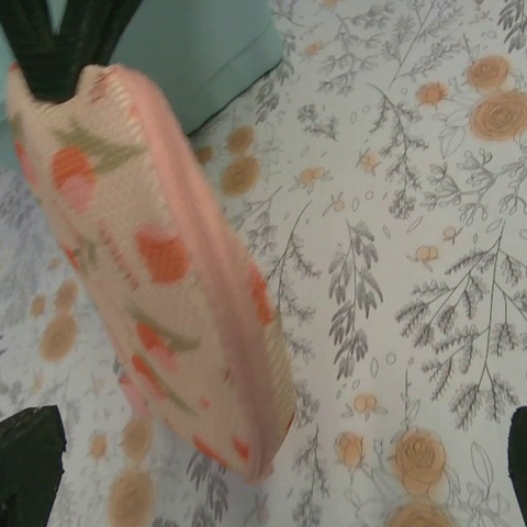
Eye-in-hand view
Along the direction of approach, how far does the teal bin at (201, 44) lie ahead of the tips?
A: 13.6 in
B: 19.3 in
A
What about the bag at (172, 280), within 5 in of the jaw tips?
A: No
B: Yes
B
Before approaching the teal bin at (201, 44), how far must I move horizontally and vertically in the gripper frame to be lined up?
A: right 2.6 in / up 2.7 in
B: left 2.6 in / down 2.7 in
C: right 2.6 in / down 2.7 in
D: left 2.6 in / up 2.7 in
D
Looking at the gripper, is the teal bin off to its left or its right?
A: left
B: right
A
